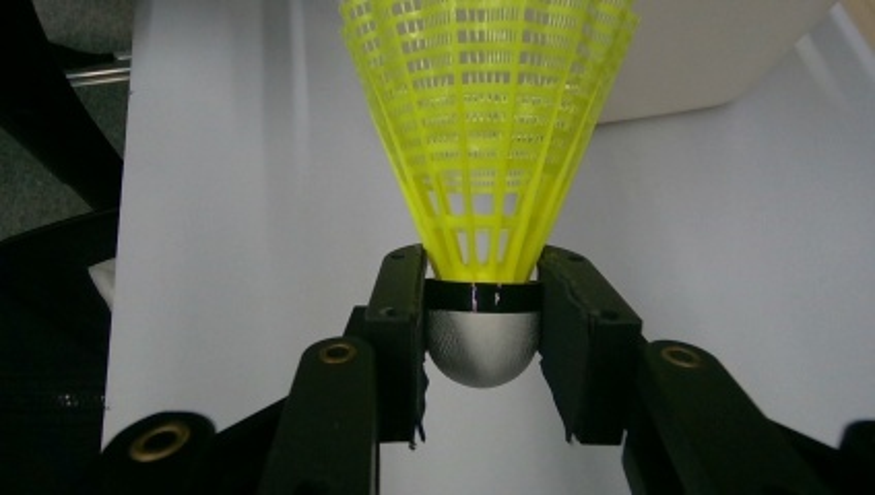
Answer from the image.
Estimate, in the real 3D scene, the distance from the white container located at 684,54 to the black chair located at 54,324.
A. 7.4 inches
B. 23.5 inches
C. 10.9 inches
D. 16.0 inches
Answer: D.
